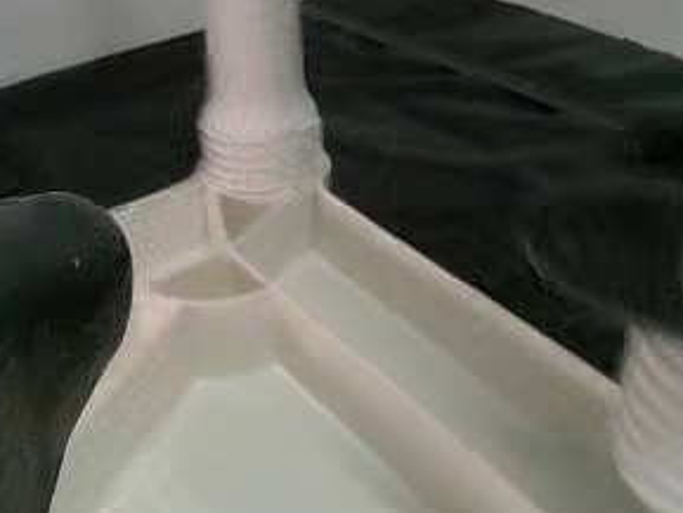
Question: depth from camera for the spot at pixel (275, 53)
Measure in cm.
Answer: about 32.7 cm

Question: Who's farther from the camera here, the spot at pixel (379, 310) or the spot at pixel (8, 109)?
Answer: the spot at pixel (8, 109)

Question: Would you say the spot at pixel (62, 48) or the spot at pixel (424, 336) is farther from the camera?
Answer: the spot at pixel (62, 48)

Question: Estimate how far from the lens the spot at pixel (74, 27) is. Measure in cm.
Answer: about 49.3 cm

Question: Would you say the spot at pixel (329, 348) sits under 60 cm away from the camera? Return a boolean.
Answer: true

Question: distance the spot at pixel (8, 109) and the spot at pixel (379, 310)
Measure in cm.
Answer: about 26.1 cm

